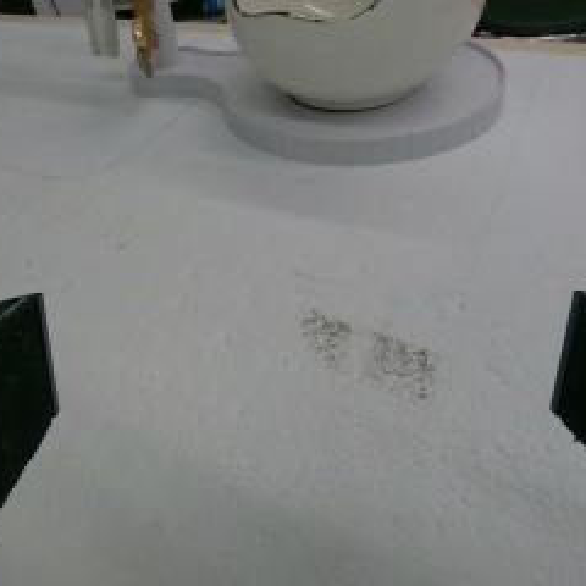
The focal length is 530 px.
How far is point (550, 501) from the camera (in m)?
0.141
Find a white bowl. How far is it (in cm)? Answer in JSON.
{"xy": [345, 52], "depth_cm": 24.8}
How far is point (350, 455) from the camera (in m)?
0.158
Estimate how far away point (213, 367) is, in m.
0.188
